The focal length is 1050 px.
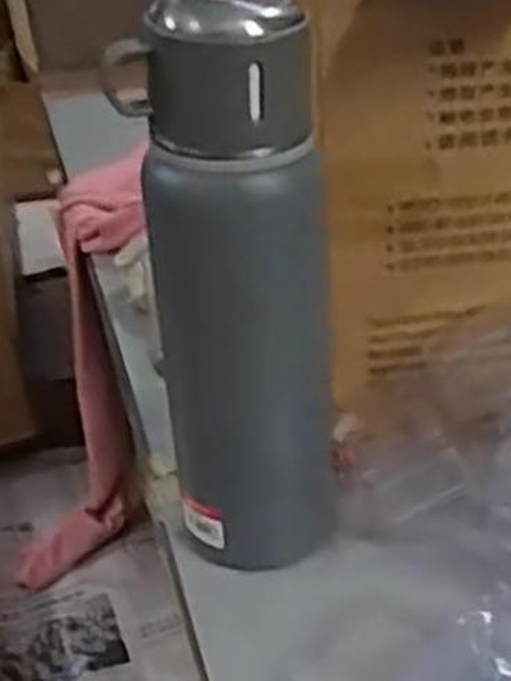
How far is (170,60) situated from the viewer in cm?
43.7

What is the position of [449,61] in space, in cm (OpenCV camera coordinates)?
(9.7, -13.6, 53.7)

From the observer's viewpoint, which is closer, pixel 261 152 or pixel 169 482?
pixel 261 152

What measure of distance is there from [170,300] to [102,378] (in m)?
0.615

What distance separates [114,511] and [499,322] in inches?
25.34

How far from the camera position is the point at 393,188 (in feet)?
1.848

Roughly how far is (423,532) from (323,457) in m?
0.103

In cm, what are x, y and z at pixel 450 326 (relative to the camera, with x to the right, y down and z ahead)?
(11.3, -0.7, 60.7)

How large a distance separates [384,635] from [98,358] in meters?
0.671

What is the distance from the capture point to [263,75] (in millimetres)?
435

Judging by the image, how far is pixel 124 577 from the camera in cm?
109.1

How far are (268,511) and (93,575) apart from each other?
51.8 centimetres

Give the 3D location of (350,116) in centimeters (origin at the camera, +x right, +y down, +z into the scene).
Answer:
(4.8, -11.0, 54.1)

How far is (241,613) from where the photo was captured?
1.707 ft

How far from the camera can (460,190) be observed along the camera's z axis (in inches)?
22.51

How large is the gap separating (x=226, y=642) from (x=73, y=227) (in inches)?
23.32

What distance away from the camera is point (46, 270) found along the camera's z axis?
160.0 cm

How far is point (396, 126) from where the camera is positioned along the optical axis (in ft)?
1.793

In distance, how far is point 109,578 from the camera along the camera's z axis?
3.584ft
